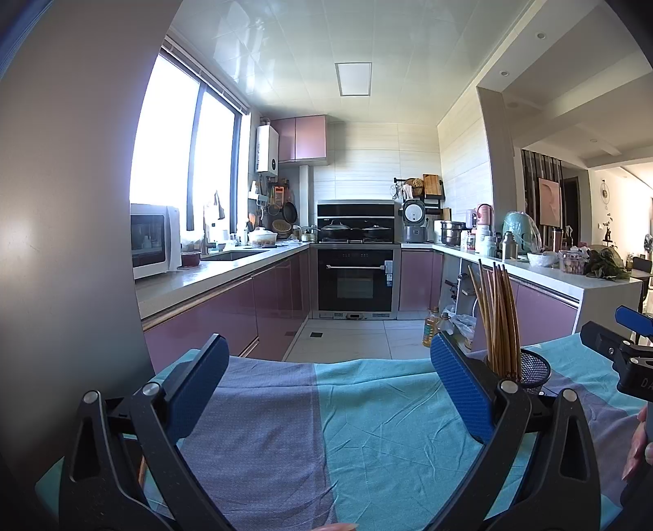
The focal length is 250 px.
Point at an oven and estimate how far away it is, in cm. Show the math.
Position in the image: (357, 279)
Edges: (313, 281), (398, 281)
Size in the image = 398 − 313 = 85 px
Actual size ≈ 85.2 cm
Distance from the camera = focal length × actual size / size in the image = 250 × 85.2 / 85 = 250.6 cm
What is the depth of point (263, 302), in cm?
128.5
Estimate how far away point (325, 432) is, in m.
0.254
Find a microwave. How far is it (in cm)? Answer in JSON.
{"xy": [155, 225], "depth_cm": 70.5}
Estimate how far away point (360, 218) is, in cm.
268.7
